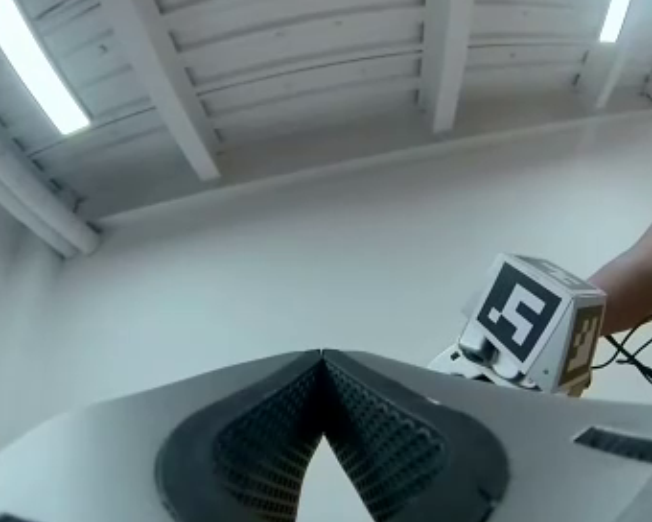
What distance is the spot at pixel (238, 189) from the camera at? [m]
2.0
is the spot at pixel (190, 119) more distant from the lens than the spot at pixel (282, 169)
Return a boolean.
false
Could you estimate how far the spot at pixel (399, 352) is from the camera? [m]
1.4
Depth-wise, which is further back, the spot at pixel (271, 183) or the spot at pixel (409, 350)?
spot at pixel (271, 183)
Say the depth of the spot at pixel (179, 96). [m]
1.4
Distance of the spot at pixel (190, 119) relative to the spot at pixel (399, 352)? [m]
1.8
